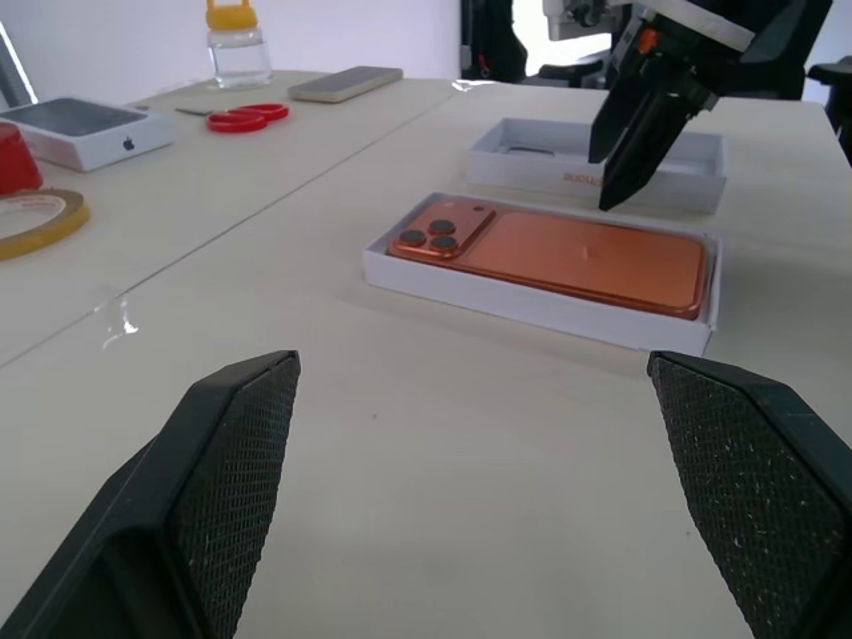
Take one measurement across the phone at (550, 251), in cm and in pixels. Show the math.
True span ≈ 15.4 cm
Endpoints: (408, 225), (706, 281)
Span in the image = √((706 − 408)² + (281 − 225)²) = 303 px
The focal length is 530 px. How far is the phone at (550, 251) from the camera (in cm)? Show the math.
Depth = focal length × true span / span in the image = 530 × 15.4 / 303 = 26.9 cm
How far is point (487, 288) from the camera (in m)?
0.25
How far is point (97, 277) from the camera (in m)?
0.30
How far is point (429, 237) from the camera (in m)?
0.28
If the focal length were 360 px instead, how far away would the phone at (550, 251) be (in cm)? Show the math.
Depth = focal length × true span / span in the image = 360 × 15.4 / 303 = 18.3 cm
